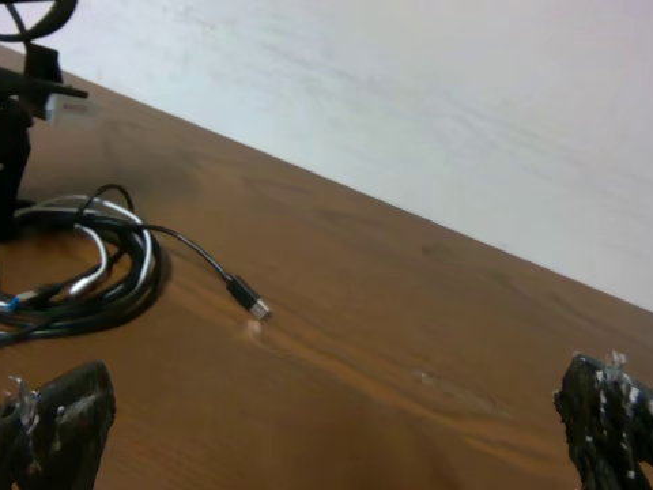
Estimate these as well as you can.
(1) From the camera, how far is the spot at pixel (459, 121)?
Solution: About 55.3 cm from the camera.
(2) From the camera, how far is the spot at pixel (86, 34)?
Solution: About 65.5 cm from the camera.
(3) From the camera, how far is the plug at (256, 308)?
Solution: About 35.7 cm from the camera.
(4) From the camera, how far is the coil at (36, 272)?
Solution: About 32.9 cm from the camera.
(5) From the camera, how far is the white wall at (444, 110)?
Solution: About 55.3 cm from the camera.
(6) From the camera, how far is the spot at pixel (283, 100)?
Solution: About 60.8 cm from the camera.
